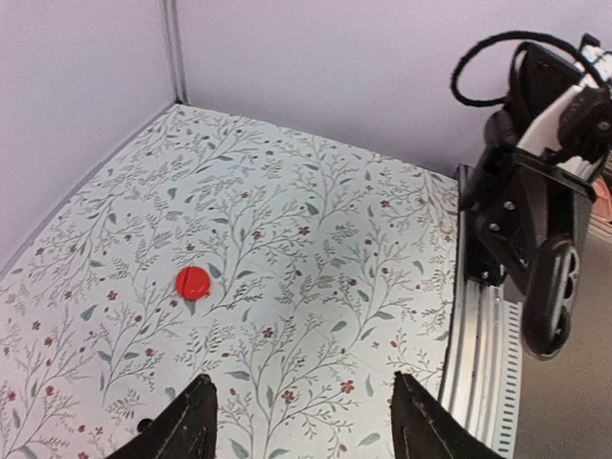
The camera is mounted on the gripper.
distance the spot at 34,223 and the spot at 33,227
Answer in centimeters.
0.7 cm.

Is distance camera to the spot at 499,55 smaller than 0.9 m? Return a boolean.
True

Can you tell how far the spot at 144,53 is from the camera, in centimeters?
61.3 cm.

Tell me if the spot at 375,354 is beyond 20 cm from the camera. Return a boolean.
True

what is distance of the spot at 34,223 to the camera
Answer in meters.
0.472 m.

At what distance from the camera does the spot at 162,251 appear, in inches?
18.6 in.

